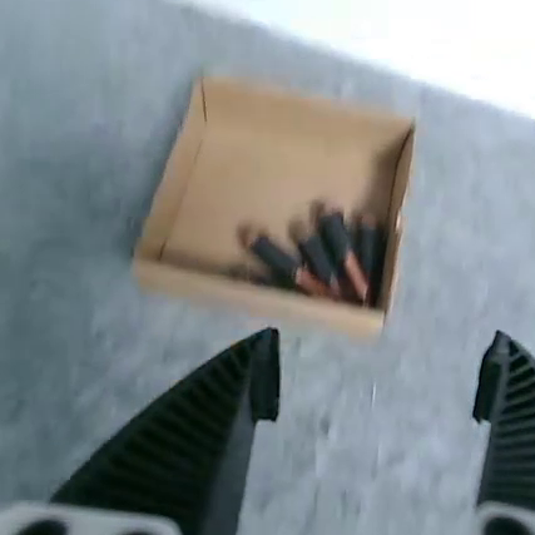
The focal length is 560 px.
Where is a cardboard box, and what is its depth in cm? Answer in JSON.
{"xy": [258, 152], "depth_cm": 42.1}
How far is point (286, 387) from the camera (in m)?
0.353
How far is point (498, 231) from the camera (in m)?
0.414
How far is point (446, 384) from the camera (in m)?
0.364
